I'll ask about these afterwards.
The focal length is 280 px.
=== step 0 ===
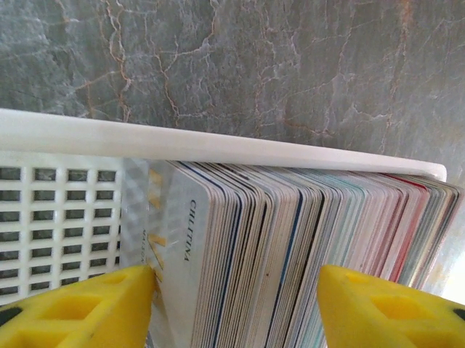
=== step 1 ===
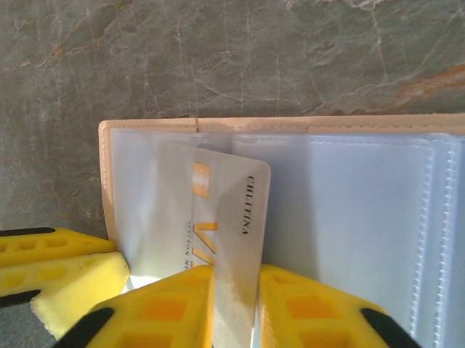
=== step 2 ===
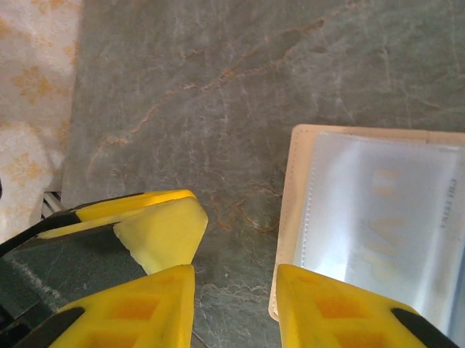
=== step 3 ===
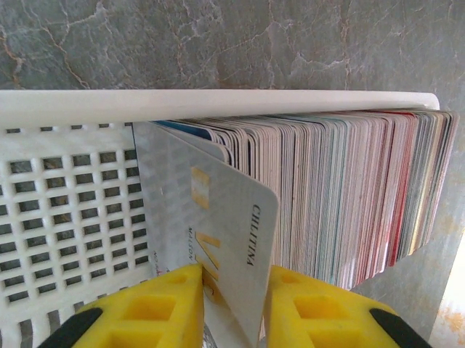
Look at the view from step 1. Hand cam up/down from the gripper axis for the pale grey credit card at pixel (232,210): Up
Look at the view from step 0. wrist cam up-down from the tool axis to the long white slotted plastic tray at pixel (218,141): 2 in up
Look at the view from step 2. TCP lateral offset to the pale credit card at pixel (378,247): 2 in right
